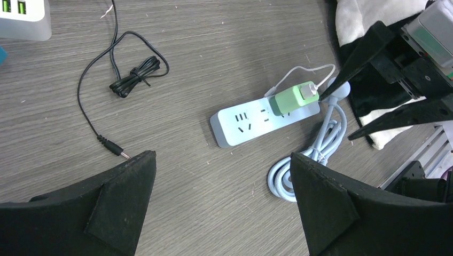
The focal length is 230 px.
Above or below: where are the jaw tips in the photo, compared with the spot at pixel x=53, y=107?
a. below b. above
a. below
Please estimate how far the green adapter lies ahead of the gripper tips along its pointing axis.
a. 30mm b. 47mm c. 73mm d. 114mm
d. 114mm
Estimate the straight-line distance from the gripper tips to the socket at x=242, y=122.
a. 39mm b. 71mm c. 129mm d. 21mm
c. 129mm
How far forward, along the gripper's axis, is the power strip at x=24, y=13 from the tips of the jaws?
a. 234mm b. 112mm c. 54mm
b. 112mm
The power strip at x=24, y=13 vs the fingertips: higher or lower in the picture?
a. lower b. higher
b. higher
